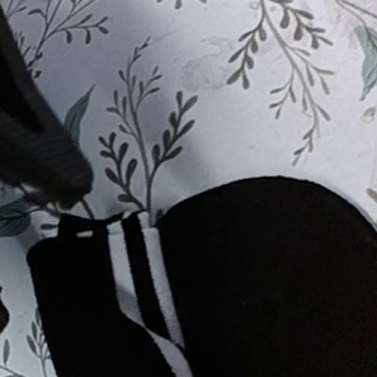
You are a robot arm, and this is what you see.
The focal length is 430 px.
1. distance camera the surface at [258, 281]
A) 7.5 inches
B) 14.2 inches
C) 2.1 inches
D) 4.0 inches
D
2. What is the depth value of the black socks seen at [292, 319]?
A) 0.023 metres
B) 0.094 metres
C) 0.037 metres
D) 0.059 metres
B
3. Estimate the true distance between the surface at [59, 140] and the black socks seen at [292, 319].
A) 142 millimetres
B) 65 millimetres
B
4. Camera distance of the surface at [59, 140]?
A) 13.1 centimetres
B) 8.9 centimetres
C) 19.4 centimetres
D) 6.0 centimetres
B
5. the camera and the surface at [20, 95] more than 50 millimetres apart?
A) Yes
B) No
A
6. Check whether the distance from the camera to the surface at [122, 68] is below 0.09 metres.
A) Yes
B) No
B
